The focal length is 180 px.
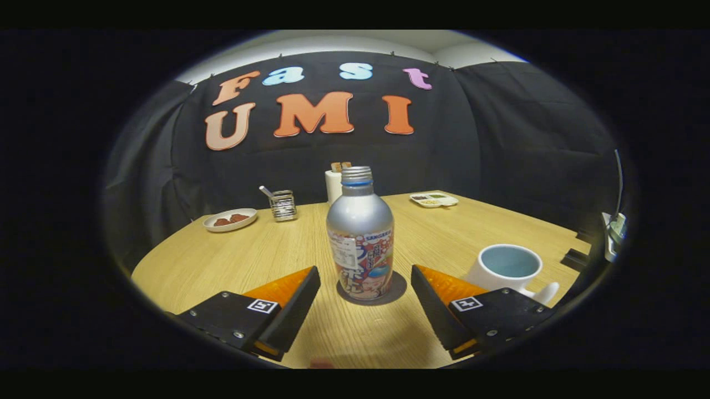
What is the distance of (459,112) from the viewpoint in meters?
0.72

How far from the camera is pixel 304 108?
0.61 m

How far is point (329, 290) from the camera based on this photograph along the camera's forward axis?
0.667 feet

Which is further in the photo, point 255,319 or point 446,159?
point 446,159

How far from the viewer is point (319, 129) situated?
64.5 centimetres

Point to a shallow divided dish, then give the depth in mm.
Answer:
(434, 199), 567 mm

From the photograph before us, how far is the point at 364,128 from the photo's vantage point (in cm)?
67.4

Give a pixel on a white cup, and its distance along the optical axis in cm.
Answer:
(507, 269), 13.2 cm

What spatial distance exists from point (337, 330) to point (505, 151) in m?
1.00

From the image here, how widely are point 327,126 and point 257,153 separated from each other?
1.025 feet

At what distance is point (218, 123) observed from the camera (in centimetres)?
53.0

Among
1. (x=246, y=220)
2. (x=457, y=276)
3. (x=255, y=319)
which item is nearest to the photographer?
(x=255, y=319)

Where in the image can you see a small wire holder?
(283,206)

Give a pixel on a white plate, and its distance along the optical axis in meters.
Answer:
[231,219], 0.469 meters

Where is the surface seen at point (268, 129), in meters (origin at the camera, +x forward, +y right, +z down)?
(0.605, -0.363, -0.355)

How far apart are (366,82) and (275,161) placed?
0.55 meters

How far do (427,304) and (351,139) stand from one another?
27.51 inches

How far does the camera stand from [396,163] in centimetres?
73.8

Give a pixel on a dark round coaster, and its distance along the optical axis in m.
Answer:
(396,287), 0.196 m

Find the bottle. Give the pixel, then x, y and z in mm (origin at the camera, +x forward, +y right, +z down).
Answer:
(361, 238), at (156, 2, 32)

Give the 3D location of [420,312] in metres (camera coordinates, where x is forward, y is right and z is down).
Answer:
(0.149, 0.063, 0.125)

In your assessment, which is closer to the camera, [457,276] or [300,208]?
[457,276]

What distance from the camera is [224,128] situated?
0.55 meters
